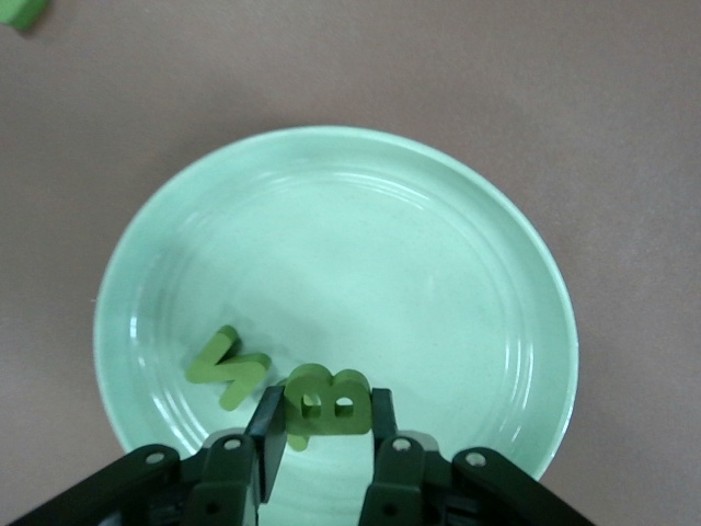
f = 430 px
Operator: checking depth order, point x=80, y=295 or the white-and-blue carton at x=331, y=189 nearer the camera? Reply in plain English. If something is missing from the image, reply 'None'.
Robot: None
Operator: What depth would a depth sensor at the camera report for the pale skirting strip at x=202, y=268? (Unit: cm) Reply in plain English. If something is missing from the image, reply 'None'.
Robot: None
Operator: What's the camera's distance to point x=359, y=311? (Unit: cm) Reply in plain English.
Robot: I'd say 19.0 cm.
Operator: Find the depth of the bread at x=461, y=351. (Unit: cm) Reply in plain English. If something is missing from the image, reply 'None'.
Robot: None
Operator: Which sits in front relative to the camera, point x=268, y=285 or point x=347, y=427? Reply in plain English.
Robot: I'd say point x=347, y=427.
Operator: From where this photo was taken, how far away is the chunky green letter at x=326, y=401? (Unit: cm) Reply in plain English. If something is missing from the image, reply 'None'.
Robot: 14.8 cm.
